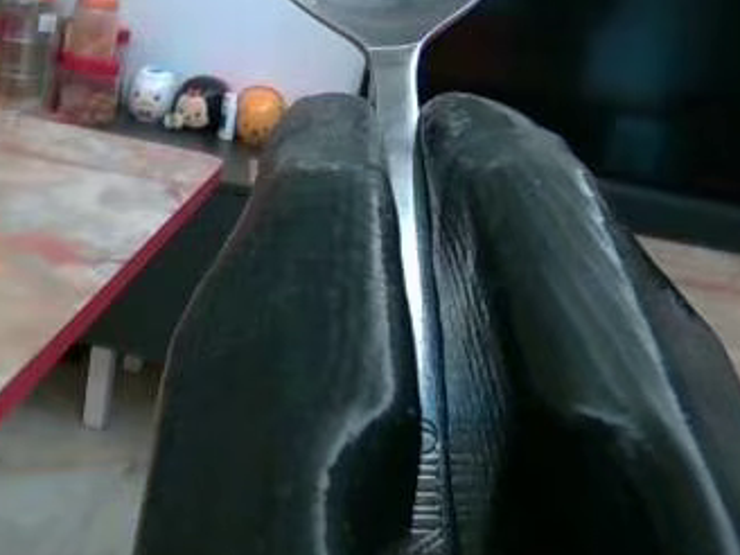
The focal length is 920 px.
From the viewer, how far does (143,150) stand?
849 mm

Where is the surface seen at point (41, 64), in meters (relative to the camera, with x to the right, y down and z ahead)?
(-0.523, -0.339, 1.385)

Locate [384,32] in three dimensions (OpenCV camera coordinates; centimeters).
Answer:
(0.2, -3.0, 11.0)

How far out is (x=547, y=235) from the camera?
70 millimetres

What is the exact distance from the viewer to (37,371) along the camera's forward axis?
0.440 metres

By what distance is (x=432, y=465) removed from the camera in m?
0.078

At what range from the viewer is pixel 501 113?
0.307 feet

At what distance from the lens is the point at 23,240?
0.572 m

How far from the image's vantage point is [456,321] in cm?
7.6

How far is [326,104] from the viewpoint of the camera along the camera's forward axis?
103 millimetres

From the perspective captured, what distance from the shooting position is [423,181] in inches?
3.81

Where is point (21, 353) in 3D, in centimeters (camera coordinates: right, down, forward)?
(-16.9, 3.7, 43.4)
